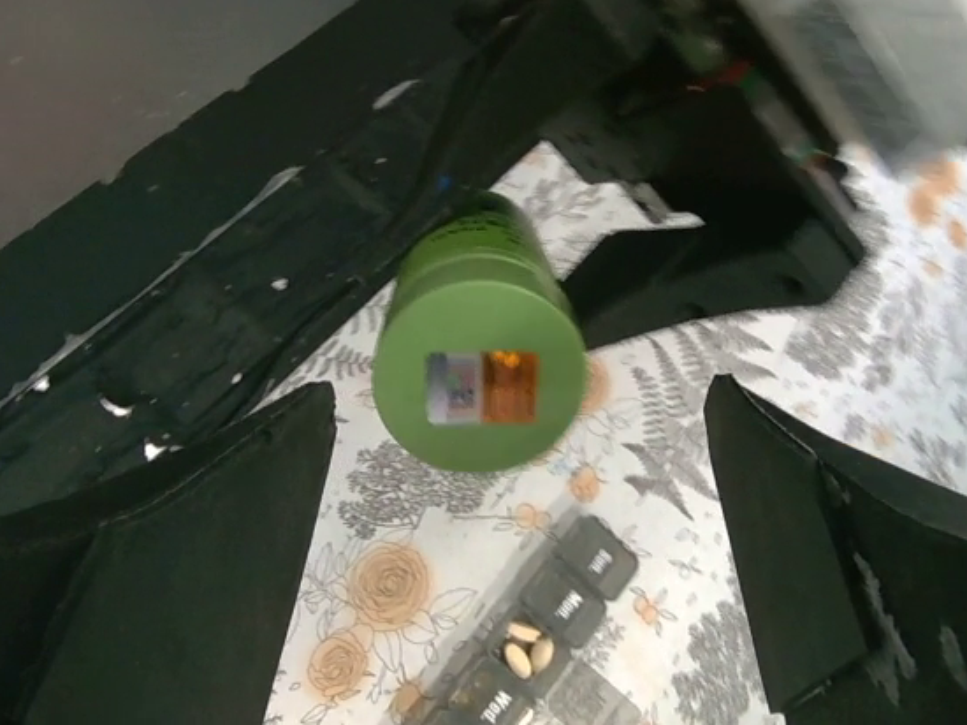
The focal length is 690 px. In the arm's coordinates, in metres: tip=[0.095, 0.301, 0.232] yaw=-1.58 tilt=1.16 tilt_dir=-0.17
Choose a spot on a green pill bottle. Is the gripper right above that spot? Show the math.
Green pill bottle: at (480, 365)
Where the gripper would land: (507, 403)
Error right in the picture ≈ -0.007 m
Error up in the picture ≈ 0.008 m
Picture right, in the arm's axes = (cos(yaw), sin(yaw)) = (cos(-1.58), sin(-1.58)) = (-0.009, -1.000)
Picture up, in the arm's axes = (-sin(yaw), cos(yaw)) = (1.000, -0.009)
Move = error right × picture right + error up × picture up = -0.007 × (-0.009, -1.000) + 0.008 × (1.000, -0.009) = (0.008, 0.007) m
Goal = tip + move = (0.095, 0.301) + (0.008, 0.007) = (0.103, 0.308) m
Length of the move = √(0.008² + 0.007²) = 0.011 m
Lined up (within 0.02 m)? 0.011 < 0.02, so yes
